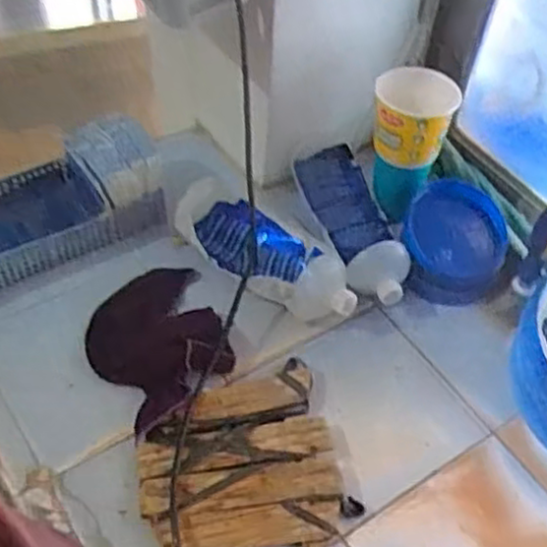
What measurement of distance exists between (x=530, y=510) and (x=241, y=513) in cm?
28.6

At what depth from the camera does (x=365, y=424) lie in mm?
743

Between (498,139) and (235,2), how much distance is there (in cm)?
39.1

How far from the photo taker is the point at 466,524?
26.82 inches

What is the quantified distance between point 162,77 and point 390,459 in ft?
2.275

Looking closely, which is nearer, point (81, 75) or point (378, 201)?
point (378, 201)

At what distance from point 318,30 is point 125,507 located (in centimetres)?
65.0

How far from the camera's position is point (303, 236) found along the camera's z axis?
846mm

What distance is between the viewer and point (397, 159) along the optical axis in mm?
847

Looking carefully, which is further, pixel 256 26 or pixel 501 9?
pixel 501 9

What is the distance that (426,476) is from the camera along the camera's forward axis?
708 mm

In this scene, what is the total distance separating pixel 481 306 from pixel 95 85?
2.319ft

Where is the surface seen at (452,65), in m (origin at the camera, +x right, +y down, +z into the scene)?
(0.228, -0.265, 0.936)

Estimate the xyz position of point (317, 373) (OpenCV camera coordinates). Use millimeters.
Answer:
(47, 106, 770)

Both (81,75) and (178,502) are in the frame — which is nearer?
(178,502)

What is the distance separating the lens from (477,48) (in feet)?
2.898

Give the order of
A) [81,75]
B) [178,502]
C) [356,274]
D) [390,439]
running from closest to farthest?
[178,502]
[390,439]
[356,274]
[81,75]

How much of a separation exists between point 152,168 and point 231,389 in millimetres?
272

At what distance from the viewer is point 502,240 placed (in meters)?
0.861

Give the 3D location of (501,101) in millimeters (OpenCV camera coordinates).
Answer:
(280, -211, 897)

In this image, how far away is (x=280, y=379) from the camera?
2.473ft

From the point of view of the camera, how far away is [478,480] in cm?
70.9

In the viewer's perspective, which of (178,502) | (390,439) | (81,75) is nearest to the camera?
(178,502)
